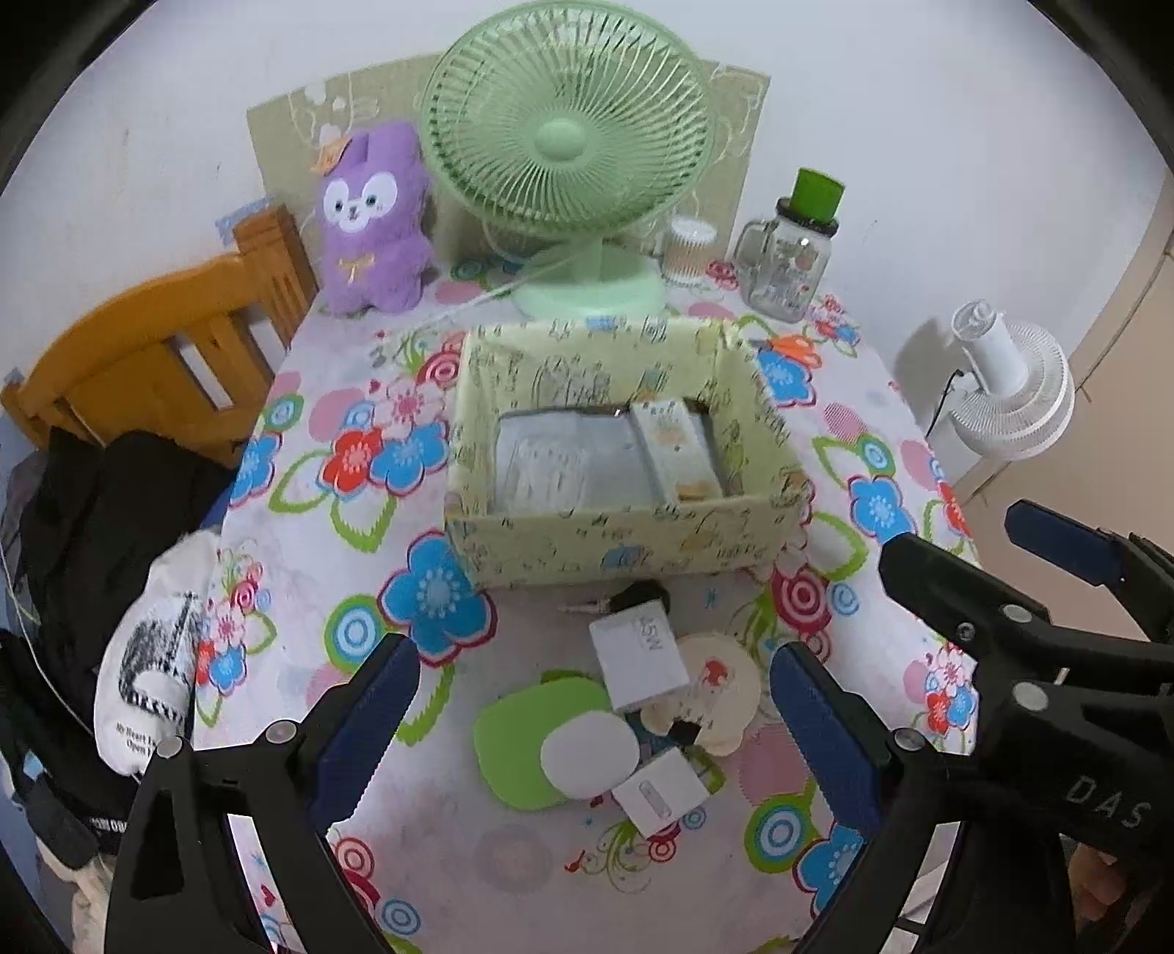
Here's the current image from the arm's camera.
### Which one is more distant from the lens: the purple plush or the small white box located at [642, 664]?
purple plush

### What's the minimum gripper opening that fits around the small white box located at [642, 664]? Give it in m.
0.045

